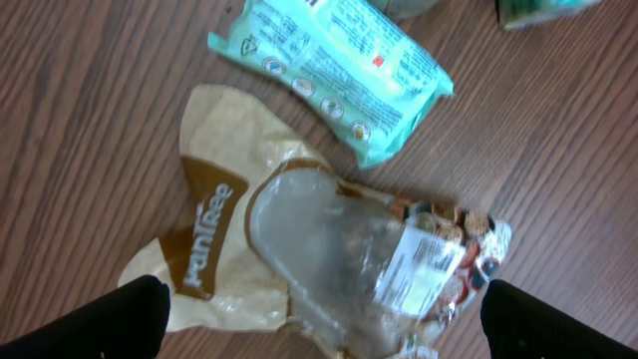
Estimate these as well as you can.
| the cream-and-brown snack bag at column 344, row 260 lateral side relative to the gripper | right |
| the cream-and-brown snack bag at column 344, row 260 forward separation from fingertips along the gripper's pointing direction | 8.7 centimetres |
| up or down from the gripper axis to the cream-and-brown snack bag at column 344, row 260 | down |
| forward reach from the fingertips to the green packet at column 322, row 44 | 12.2 centimetres |
